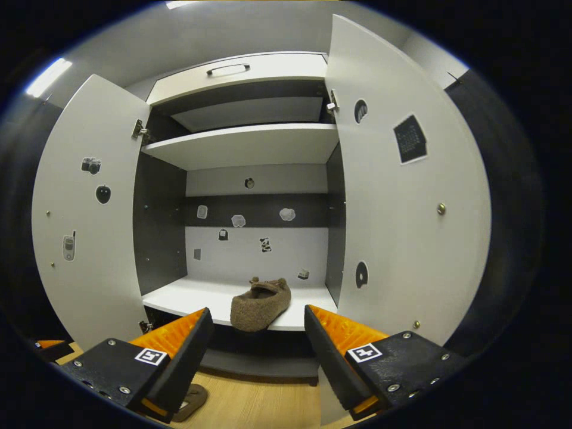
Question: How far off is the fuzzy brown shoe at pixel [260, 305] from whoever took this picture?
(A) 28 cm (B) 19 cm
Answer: (A)

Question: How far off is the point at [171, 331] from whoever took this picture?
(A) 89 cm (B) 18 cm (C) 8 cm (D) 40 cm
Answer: (C)

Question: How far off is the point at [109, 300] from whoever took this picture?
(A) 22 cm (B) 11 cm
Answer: (A)

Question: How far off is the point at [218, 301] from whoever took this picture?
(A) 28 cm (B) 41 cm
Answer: (B)

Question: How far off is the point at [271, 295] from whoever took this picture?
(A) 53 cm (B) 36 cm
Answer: (B)

